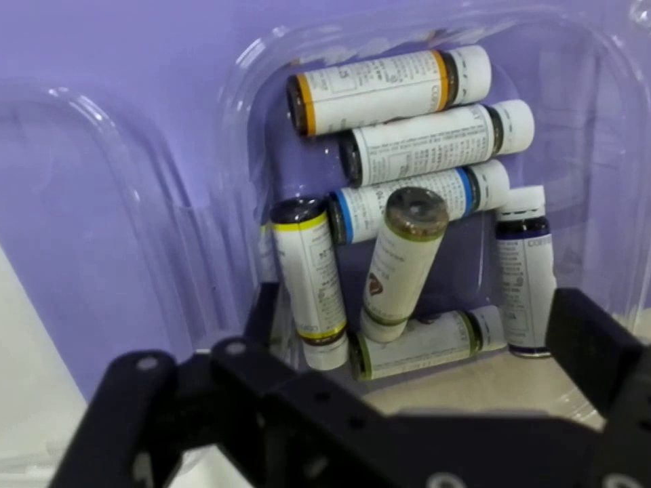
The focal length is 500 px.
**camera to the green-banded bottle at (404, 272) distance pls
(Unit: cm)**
19.8

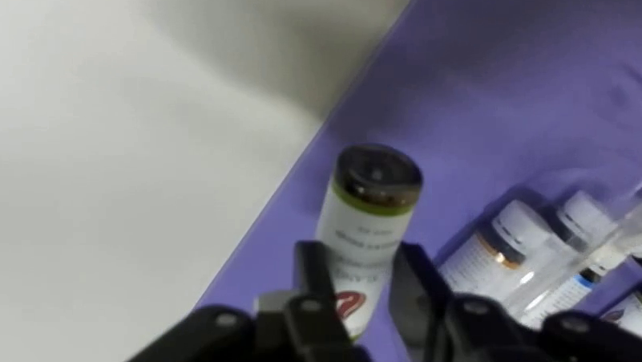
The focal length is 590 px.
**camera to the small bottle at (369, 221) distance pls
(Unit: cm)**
16.3

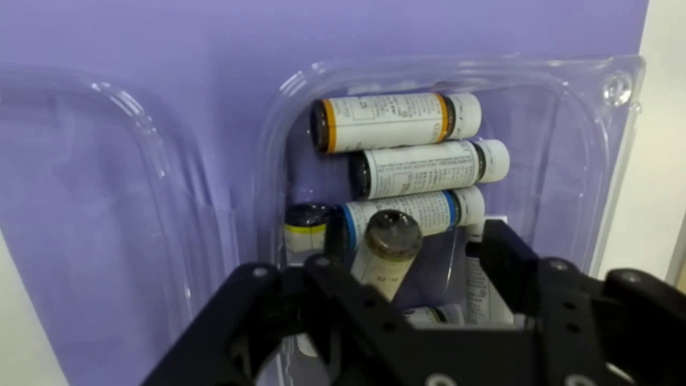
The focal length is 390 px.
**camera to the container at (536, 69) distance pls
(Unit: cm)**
21.2

